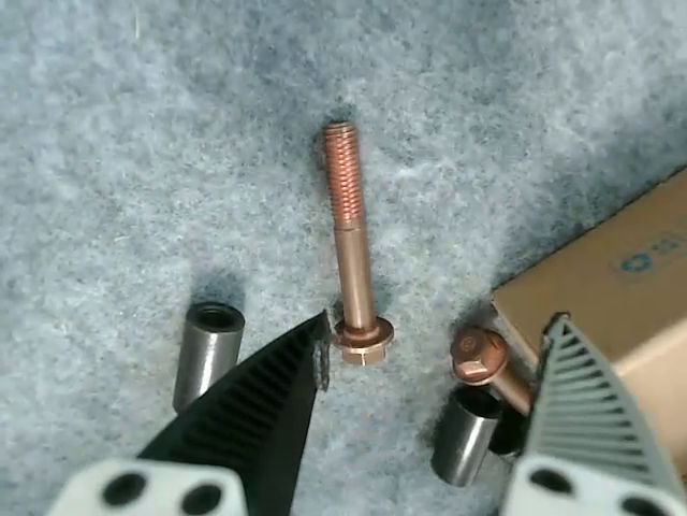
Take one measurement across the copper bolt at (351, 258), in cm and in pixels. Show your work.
Real size ≈ 7.5 cm
Edges: (326, 127), (371, 362)
Apparent size = √((371 - 326)² + (362 - 127)²) = 239 px
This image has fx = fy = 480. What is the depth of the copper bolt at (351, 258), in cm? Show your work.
Distance from the camera = focal length · real size / apparent size = 480 · 7.5 / 239 = 15.1 cm
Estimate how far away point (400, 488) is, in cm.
20.0
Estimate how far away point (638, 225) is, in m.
0.153
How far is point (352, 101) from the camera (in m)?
0.139
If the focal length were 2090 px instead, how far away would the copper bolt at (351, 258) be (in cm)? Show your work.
Distance from the camera = focal length · real size / apparent size = 2090 · 7.5 / 239 = 65.6 cm
